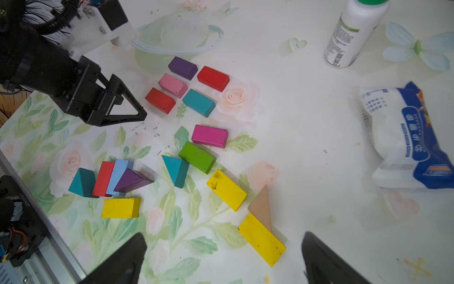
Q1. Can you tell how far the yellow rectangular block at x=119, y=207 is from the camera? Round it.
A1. 11 inches

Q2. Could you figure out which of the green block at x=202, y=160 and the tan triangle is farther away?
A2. the green block

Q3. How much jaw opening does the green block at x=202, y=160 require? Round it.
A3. 1 inch

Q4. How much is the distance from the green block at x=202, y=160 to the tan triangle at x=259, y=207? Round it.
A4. 4 inches

